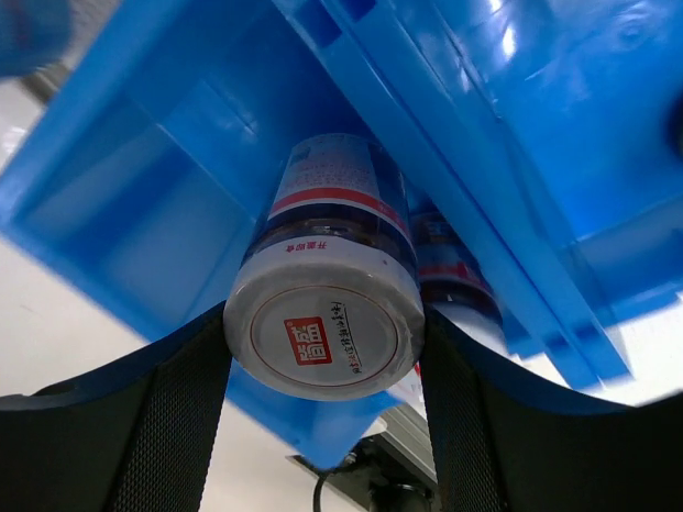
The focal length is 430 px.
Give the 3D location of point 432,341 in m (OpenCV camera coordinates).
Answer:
(0.025, 0.024, 0.119)

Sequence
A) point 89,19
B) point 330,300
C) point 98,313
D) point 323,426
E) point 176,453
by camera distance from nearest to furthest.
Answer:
1. point 176,453
2. point 330,300
3. point 89,19
4. point 323,426
5. point 98,313

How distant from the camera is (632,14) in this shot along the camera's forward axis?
18.4cm

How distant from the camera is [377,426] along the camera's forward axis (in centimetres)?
39.4

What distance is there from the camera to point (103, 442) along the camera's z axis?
0.218 feet

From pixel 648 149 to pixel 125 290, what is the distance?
0.258 metres

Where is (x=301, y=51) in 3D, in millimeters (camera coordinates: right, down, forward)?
(-19, -101, 212)

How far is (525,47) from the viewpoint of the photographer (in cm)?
19.7

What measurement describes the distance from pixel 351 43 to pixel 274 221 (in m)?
0.056

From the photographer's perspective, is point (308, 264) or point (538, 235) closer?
point (308, 264)

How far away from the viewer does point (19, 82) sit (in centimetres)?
24.4

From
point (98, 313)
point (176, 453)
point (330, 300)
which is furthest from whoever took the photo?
point (98, 313)

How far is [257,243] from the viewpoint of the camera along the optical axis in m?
0.131

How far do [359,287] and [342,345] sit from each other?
2.3 centimetres

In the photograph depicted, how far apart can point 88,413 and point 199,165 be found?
208 millimetres

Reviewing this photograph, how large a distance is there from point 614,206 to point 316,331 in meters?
0.198

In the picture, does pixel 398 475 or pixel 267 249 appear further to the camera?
pixel 398 475

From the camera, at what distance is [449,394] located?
0.101 metres

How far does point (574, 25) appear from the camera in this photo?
0.189 m

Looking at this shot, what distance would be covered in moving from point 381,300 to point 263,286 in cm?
3.2

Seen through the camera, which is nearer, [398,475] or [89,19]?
[89,19]

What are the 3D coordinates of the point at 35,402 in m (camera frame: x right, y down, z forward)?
(-0.045, 0.022, 0.063)

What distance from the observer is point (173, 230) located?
21.5cm
